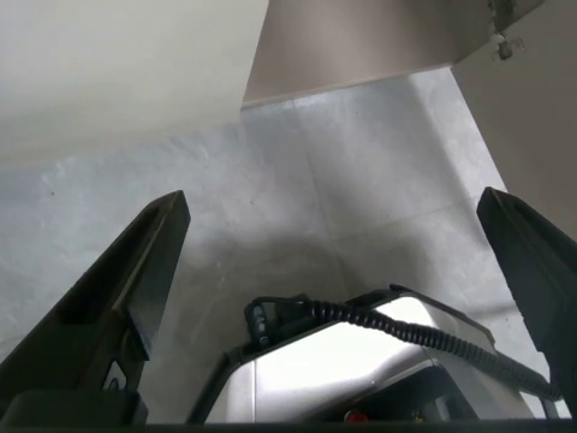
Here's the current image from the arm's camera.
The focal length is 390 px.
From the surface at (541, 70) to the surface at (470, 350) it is 14.9 inches.
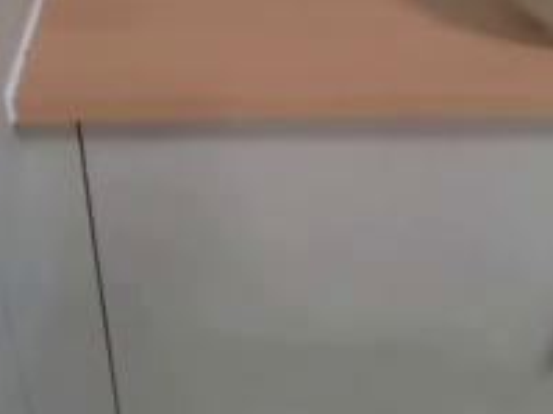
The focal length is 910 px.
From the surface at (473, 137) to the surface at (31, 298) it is 10.6 inches.
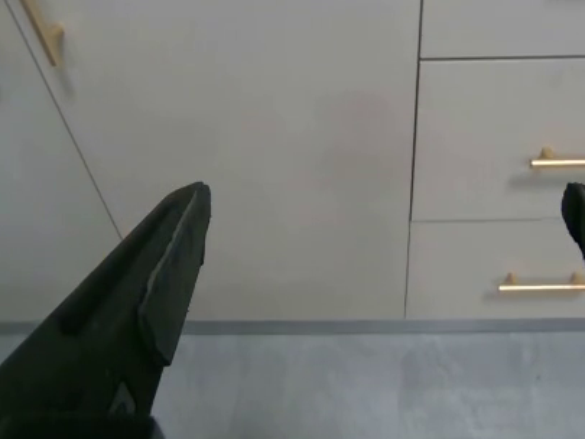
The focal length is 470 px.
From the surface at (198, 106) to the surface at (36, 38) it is 6.2 inches.
